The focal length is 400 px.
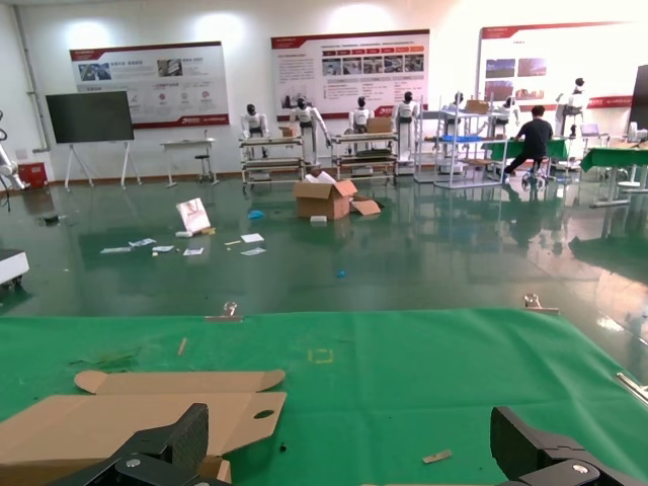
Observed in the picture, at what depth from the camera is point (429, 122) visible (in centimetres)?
682.8

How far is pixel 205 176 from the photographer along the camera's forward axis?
722.5 centimetres

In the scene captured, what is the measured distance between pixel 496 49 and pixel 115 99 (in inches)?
253.95

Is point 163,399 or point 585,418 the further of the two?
point 163,399

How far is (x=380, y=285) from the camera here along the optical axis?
9.584 feet

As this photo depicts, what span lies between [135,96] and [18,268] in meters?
5.031

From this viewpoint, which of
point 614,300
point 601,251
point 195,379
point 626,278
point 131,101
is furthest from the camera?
point 131,101

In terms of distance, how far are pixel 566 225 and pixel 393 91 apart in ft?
12.752

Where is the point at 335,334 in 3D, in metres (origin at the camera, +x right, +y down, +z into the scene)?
(0.016, 0.155, 0.692)

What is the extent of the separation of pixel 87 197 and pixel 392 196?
15.210 ft

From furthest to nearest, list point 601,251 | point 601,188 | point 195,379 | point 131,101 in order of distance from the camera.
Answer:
point 131,101 → point 601,188 → point 601,251 → point 195,379

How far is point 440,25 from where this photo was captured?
21.738ft

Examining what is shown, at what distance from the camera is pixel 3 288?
113.53 inches

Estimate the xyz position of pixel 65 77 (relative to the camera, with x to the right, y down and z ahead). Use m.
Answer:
(-4.341, -2.798, 6.525)

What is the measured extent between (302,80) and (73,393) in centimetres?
715.8

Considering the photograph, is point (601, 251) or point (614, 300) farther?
point (601, 251)

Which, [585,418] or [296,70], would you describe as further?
[296,70]

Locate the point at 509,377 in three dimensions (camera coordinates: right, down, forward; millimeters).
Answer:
(260, 187, 558)

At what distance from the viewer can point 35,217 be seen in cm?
497.9

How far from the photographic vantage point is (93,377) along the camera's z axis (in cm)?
58.3

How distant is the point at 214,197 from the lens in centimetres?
587.8

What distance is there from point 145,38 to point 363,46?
367.4 centimetres

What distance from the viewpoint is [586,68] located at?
6482mm
